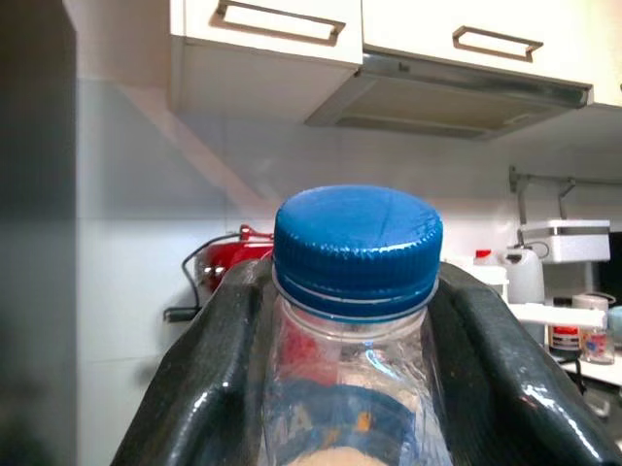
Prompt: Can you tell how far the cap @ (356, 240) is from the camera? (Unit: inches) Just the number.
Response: 2.5

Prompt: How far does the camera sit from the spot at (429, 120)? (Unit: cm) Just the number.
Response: 92.4

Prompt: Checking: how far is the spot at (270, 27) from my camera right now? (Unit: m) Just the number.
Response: 0.562

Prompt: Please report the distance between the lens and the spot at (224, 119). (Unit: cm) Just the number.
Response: 86.3

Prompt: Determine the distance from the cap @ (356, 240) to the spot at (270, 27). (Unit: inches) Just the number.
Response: 23.0

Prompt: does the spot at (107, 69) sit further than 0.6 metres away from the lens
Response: Yes

